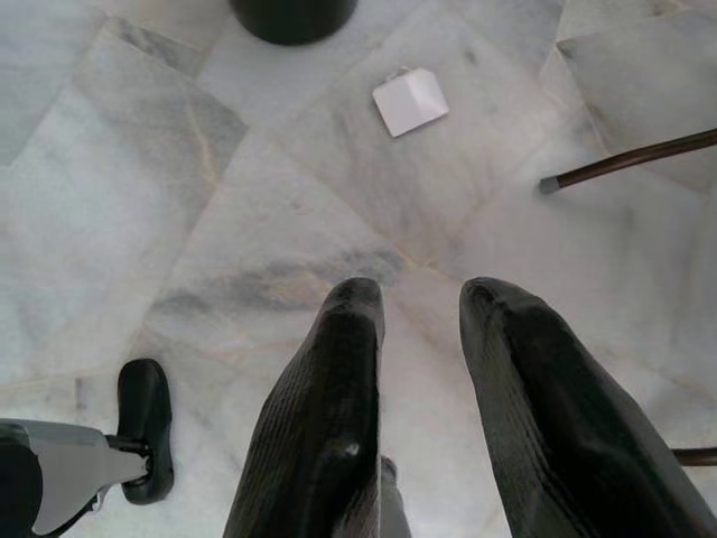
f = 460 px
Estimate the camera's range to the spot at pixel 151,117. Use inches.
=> 29.4
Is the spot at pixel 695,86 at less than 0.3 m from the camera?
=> No
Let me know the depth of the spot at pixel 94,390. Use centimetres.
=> 68.5
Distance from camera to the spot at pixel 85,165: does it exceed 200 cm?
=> No
